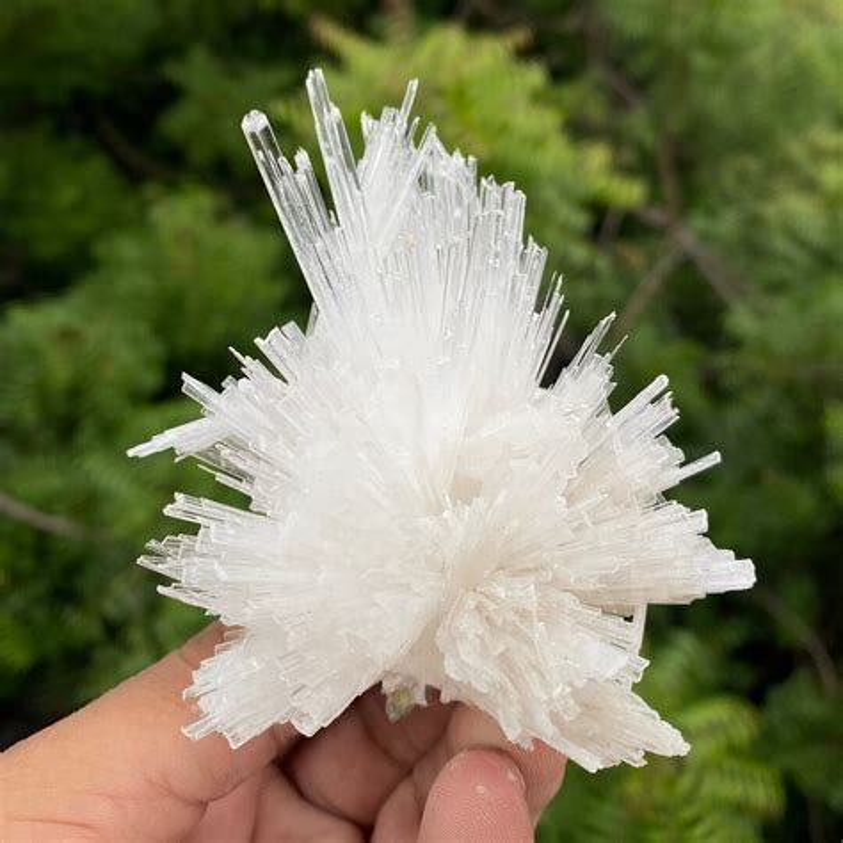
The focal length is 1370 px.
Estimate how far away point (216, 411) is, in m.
0.20
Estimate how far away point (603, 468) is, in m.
0.21
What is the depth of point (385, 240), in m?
0.21
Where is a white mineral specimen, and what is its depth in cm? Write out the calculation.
Position in the image: (429, 472)
Edge pixels: (312, 77), (514, 738)
Span in the image = √((514 − 312)² + (738 − 77)²) = 691 px
Actual span ≈ 10.3 cm
Depth = focal length × actual span / span in the image = 1370 × 10.3 / 691 = 20.4 cm
